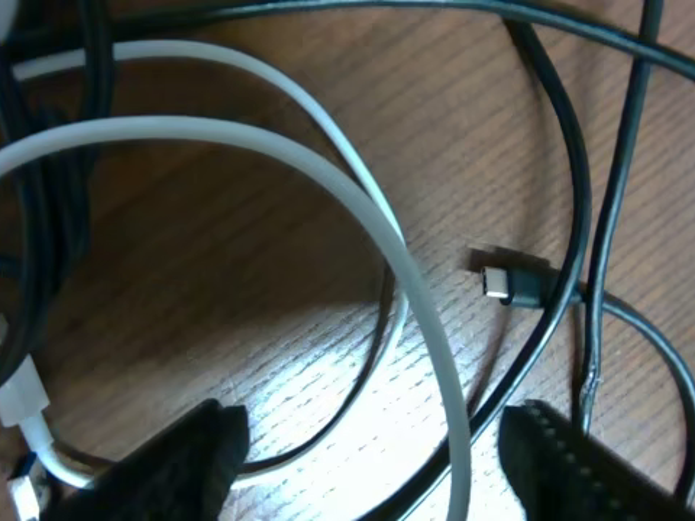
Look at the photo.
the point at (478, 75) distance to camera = 12.2 cm
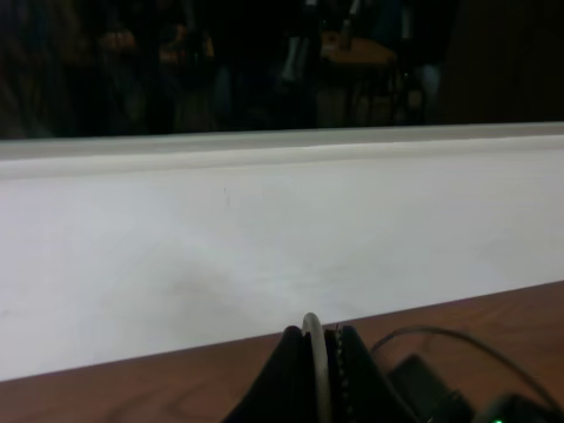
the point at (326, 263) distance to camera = 64.1 cm
